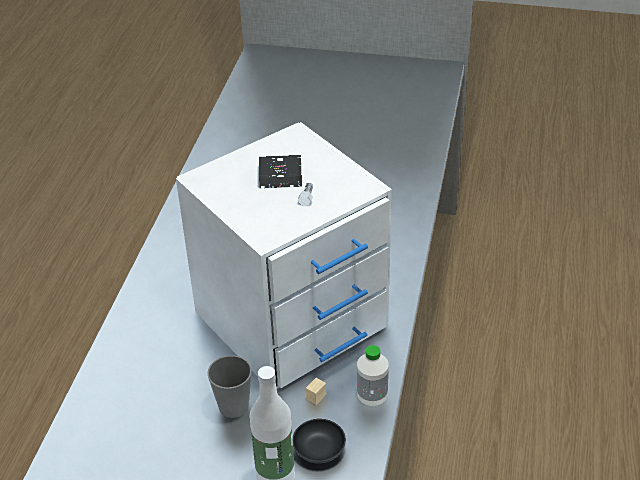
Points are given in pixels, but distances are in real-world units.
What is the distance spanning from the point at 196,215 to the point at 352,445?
563mm

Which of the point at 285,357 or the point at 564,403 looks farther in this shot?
the point at 564,403

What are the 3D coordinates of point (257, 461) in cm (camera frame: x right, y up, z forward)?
(-11.8, -41.9, 194.0)

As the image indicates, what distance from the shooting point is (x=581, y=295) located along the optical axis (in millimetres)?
3239

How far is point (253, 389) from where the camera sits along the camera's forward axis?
2178 mm

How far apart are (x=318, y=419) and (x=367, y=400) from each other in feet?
0.385

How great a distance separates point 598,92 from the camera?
4116 millimetres

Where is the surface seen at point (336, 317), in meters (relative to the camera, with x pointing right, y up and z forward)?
(0.035, -0.163, 2.161)

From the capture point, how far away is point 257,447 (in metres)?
1.906

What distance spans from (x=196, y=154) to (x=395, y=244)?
656 millimetres

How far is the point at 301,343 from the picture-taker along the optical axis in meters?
2.125

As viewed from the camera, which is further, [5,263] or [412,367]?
[5,263]

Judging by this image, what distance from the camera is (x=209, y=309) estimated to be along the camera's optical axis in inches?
89.55

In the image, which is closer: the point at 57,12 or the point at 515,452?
the point at 515,452

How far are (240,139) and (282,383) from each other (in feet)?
3.072

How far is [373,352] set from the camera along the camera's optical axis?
206.9cm

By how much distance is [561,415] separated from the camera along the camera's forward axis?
2878 millimetres
